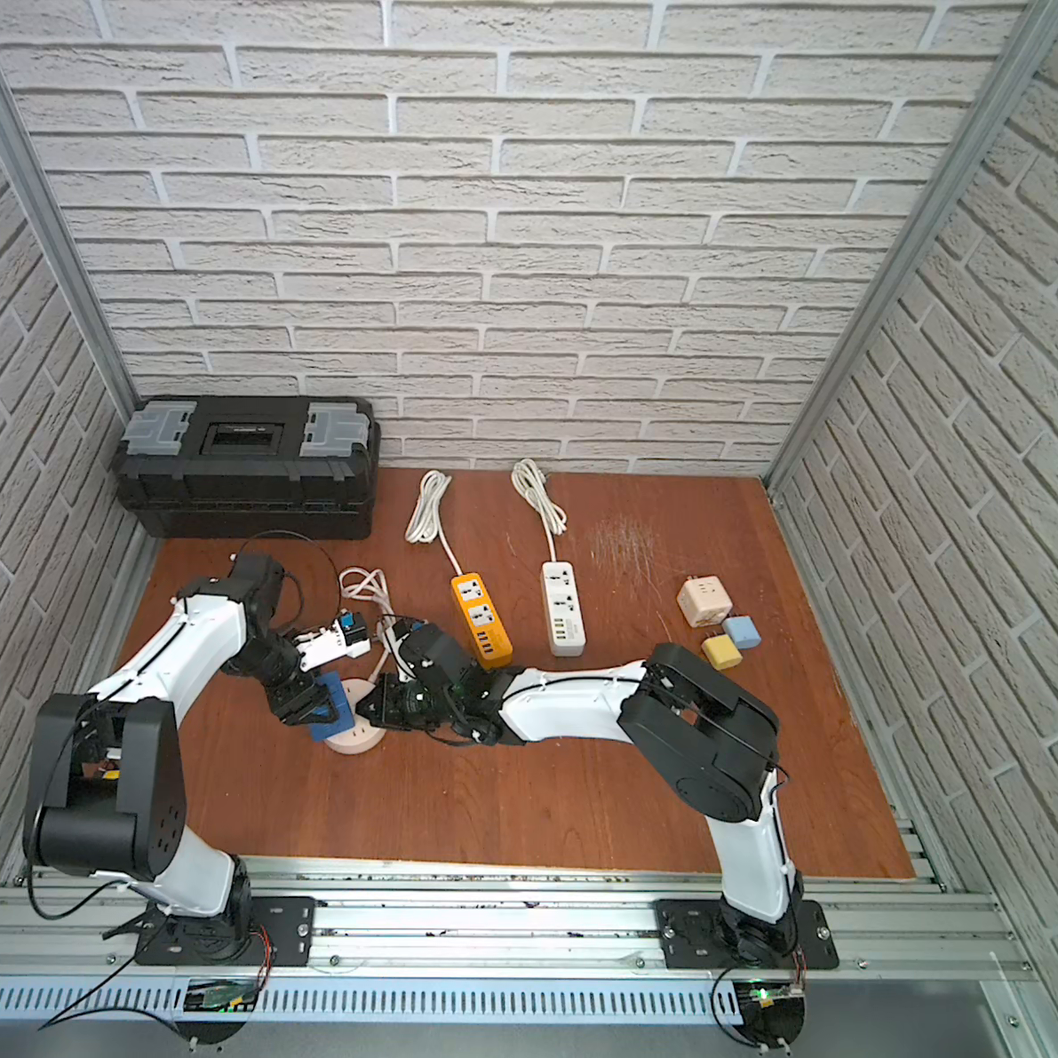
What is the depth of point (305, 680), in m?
0.777
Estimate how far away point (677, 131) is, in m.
0.811
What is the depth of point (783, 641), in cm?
101.6
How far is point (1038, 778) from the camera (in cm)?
72.5
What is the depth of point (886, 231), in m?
0.909
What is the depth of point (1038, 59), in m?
0.723
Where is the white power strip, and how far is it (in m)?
(568, 637), 0.981 m
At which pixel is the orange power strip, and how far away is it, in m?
(489, 633), 0.981 m
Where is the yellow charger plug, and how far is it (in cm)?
(721, 653), 97.6 cm
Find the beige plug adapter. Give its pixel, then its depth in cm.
(704, 600), 99.7 cm
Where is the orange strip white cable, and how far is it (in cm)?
(424, 527), 110.1 cm
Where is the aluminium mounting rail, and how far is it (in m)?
(428, 945), 0.761 m
